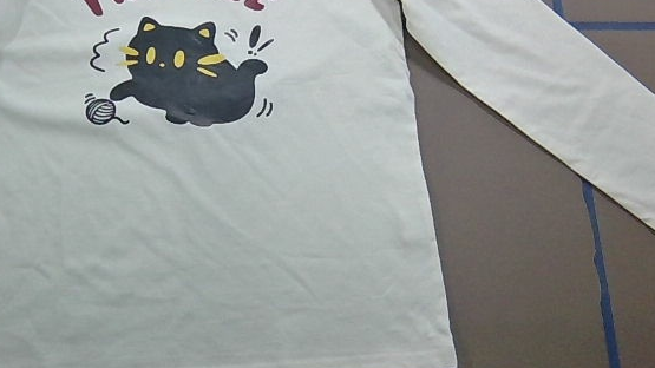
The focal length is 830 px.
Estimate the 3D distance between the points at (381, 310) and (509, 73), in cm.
29.2
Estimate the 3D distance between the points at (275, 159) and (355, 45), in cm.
15.6
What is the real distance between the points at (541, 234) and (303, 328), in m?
0.26
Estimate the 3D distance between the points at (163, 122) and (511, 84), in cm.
37.1
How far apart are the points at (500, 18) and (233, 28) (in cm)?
29.3
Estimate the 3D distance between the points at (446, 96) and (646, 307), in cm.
27.9
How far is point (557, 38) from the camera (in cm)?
89.8
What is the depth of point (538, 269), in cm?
81.3
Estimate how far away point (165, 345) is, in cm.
77.9
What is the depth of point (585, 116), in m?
0.86
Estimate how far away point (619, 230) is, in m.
0.82
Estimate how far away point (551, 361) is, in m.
0.78
